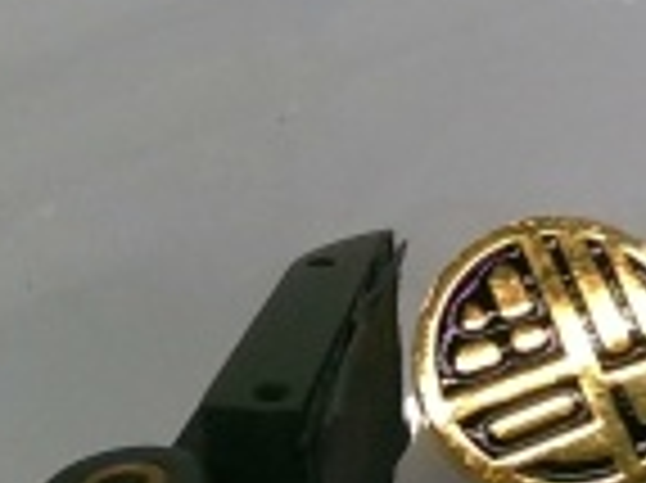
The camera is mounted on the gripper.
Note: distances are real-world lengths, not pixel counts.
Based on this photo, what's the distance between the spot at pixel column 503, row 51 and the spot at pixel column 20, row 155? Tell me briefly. Estimated: 77 millimetres.
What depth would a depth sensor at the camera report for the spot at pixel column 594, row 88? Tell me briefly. Depth: 158 millimetres.
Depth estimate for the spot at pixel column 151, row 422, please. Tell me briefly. 144 millimetres, roughly.
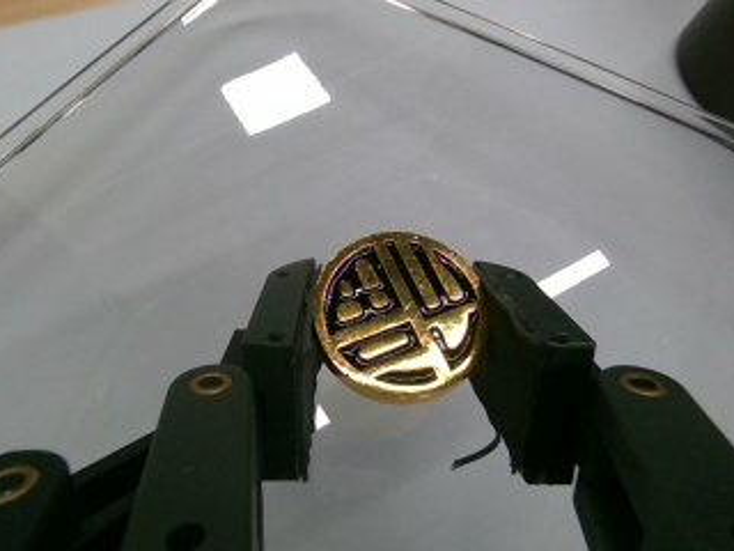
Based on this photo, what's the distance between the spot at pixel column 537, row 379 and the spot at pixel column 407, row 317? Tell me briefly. Estimated: 26 millimetres.
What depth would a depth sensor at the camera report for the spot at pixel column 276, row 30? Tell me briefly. Depth: 208 millimetres.
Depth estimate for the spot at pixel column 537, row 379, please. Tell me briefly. 75 millimetres, roughly.
